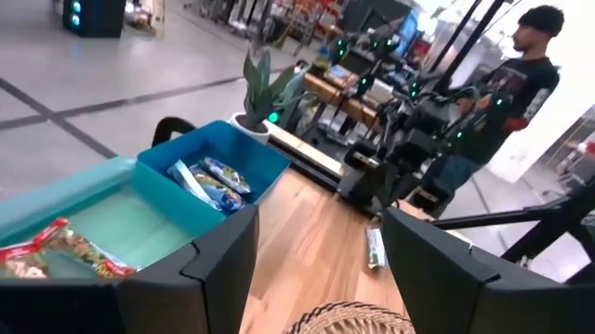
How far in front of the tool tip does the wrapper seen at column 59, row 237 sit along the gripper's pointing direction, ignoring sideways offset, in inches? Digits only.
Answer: 8.0
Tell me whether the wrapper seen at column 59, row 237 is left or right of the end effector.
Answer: left
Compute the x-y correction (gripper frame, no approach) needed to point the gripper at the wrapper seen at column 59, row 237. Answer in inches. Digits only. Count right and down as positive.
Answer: [-11.5, 5.5]
